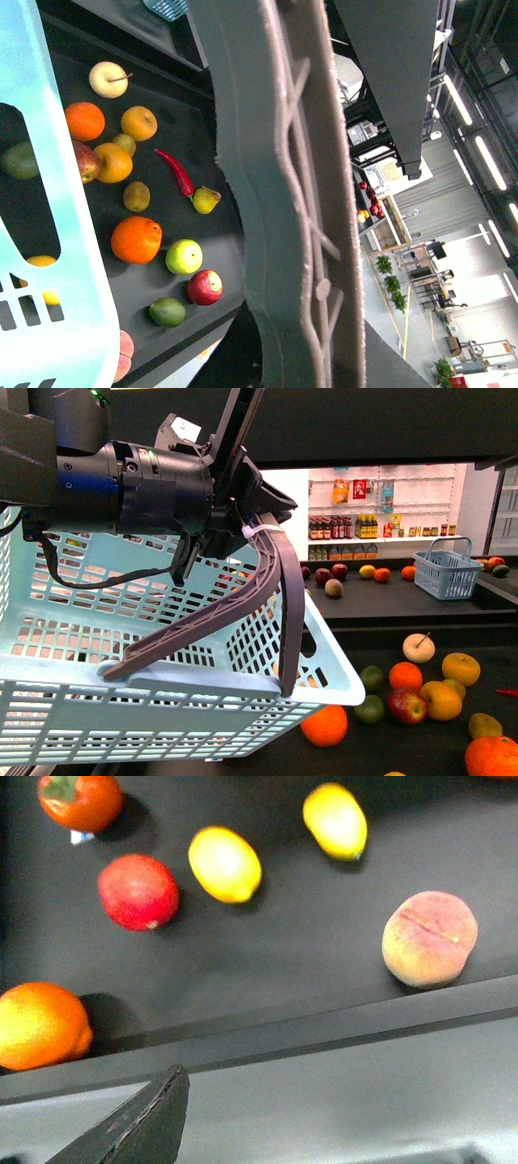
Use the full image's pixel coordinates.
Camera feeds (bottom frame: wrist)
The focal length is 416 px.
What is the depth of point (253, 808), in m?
0.472
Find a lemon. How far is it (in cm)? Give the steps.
Position in the image: (336, 822)
Edge pixels: (315, 788), (360, 857)
Size in pixels = sqrt((360 - 315)**2 + (857 - 788)**2) = 82 px
Real size ~ 8.5 cm
Depth = focal length * real size / size in pixels = 416 * 8.5 / 82 = 43.1 cm
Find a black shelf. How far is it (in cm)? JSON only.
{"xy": [299, 973], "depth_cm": 43.0}
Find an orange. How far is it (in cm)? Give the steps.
Position in the image: (35, 1025)
Edge pixels: (40, 982), (40, 1066)
Size in pixels = 1066 - 982 = 84 px
Real size ~ 9.0 cm
Depth = focal length * real size / size in pixels = 416 * 9.0 / 84 = 44.6 cm
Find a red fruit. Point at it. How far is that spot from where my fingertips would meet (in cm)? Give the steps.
Where the fingertips would meet: at (353, 1080), depth ~ 10.0 cm
Red fruit: at (139, 891), depth ~ 41.2 cm
Ahead = object depth - fingertip depth = 41.2 - 10.0 = 31.2 cm
Right of the fingertips ~ -18.9 cm
Down from the fingertips ~ -11.9 cm
Total distance = sqrt(ahead**2 + right**2 + down**2) = sqrt(31.2**2 + (-18.9)**2 + (-11.9)**2) = 38.4 cm
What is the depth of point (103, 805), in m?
0.485
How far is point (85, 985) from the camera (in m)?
0.496
